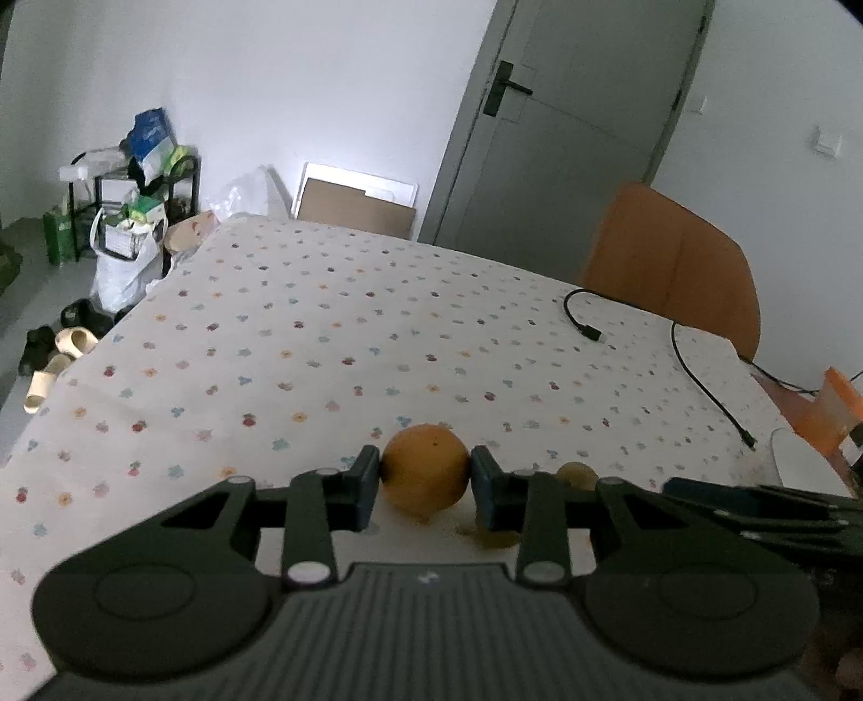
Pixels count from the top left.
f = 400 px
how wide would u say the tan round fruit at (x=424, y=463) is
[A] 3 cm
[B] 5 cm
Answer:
A
